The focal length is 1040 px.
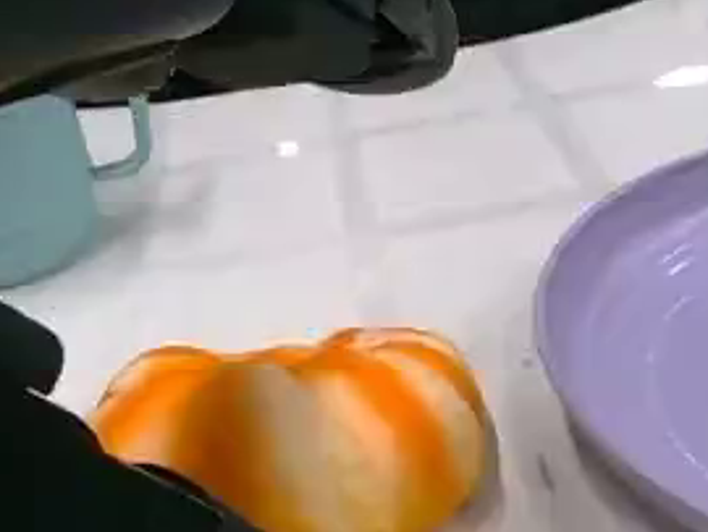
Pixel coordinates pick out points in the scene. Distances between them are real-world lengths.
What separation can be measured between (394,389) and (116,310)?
0.16m

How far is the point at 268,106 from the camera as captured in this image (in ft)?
1.71

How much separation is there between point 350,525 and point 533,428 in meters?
0.08

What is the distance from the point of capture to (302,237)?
1.307ft

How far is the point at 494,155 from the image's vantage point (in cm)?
43.1

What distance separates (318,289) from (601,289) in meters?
0.10

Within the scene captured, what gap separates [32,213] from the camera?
38.3cm

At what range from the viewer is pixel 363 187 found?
42.6 centimetres

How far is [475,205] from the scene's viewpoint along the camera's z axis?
0.40 m

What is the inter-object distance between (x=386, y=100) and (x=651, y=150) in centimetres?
13.7

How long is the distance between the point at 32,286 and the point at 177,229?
63mm

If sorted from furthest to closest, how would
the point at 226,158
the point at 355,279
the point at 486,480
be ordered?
the point at 226,158 > the point at 355,279 > the point at 486,480

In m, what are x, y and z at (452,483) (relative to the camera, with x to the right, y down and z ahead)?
(0.023, 0.051, 0.245)

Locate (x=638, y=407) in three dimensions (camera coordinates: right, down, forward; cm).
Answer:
(7.3, 3.7, 27.6)

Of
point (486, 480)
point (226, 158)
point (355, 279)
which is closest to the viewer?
point (486, 480)

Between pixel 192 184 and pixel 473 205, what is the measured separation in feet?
0.43

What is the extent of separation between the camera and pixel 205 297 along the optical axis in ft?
1.21

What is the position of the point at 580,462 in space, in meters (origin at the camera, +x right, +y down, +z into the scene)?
(0.058, 0.051, 0.271)

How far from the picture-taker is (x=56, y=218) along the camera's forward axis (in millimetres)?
391

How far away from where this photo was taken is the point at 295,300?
359mm

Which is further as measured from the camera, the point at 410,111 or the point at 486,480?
the point at 410,111

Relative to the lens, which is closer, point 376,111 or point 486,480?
point 486,480
